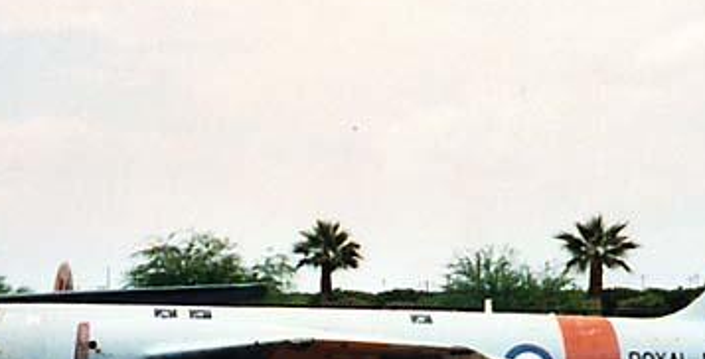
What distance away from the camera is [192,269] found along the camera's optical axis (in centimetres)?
6270

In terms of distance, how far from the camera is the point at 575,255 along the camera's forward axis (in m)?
67.9

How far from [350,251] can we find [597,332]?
52196mm

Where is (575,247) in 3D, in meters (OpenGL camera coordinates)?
(10.70, -3.27, -68.01)

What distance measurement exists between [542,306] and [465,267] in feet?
13.4

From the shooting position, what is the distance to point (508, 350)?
21.3 meters

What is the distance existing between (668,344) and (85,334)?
352 inches

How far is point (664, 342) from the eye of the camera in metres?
22.1

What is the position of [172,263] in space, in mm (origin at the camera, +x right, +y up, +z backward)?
(-7986, -3732, -63085)

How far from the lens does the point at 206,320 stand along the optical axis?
67.8 ft

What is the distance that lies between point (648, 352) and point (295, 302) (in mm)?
41664

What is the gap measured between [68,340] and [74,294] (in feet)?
33.5

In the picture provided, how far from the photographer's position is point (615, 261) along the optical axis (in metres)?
67.4

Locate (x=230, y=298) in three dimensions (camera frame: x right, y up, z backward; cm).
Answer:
(-273, -267, -3165)

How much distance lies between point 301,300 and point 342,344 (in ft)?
155

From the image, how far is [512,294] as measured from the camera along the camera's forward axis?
54.5 meters

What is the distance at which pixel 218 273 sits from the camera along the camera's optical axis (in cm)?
6309

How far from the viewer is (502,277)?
181 feet
